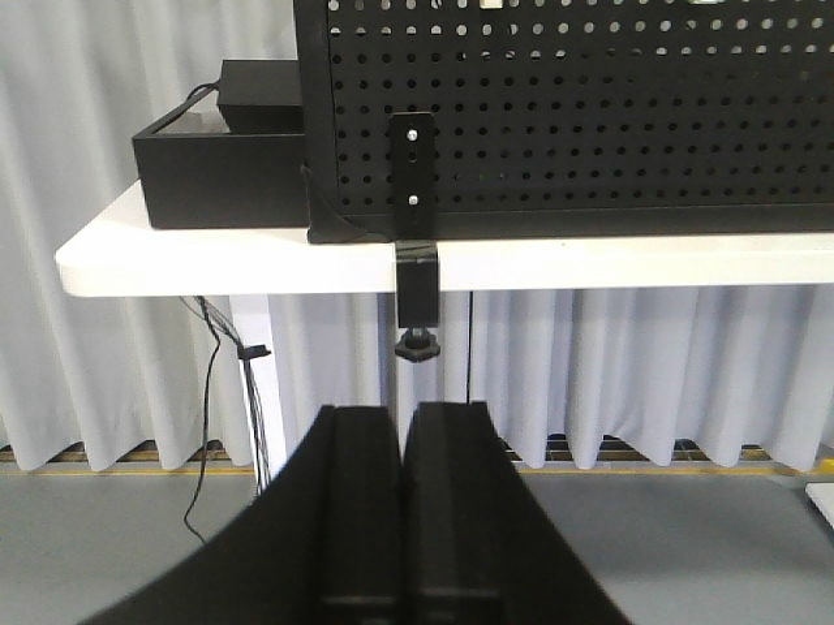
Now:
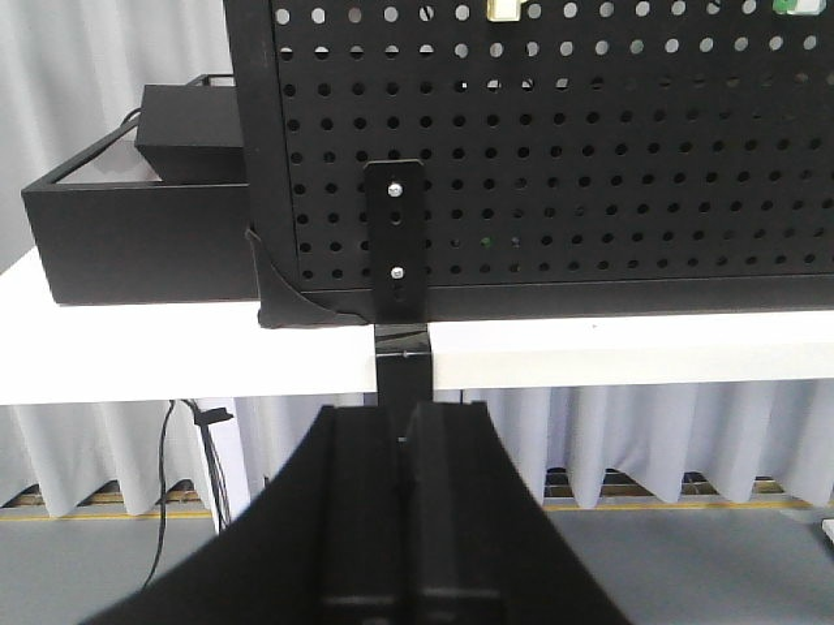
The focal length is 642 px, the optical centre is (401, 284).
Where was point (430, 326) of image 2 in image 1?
[437, 243]
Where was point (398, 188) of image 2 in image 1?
[414, 133]
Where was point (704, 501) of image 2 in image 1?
[696, 467]
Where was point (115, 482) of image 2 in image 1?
[151, 441]
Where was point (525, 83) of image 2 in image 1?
[508, 55]
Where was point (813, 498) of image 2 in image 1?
[798, 464]
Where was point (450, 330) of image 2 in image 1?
[452, 246]
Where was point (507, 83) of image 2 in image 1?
[495, 55]
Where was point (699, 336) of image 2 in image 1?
[642, 251]
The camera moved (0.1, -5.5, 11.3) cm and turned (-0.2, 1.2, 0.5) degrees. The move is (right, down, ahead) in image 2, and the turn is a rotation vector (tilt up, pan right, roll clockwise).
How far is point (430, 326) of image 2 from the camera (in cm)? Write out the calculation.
Same point in image 1: (437, 243)
Lens distortion: small
Corrected for the turn = (437, 243) rotated by (0.2, -1.2, -0.5) degrees = (423, 241)
Parallax in y = 241 - 326 = -85 px
Pixels from centre = 241 - 284 = -43 px
Depth = (focal length * move down - pixels from centre * move ahead) / parallax = (642 * (-5.5) - (-43) * 11.3) / (-85) = (-3531 - (-485.9)) / (-85) = -3045.1 / (-85) = 35.8 cm
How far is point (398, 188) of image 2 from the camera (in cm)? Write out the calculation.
Same point in image 1: (414, 133)
Lens distortion: small
Corrected for the turn = (414, 133) rotated by (0.2, -1.2, -0.5) degrees = (399, 131)
Parallax in y = 131 - 188 = -57 px
Pixels from centre = 131 - 284 = -153 px
Depth = (focal length * move down - pixels from centre * move ahead) / parallax = (642 * (-5.5) - (-153) * 11.3) / (-57) = (-3531 - (-1728.9)) / (-57) = -1802.1 / (-57) = 31.6 cm
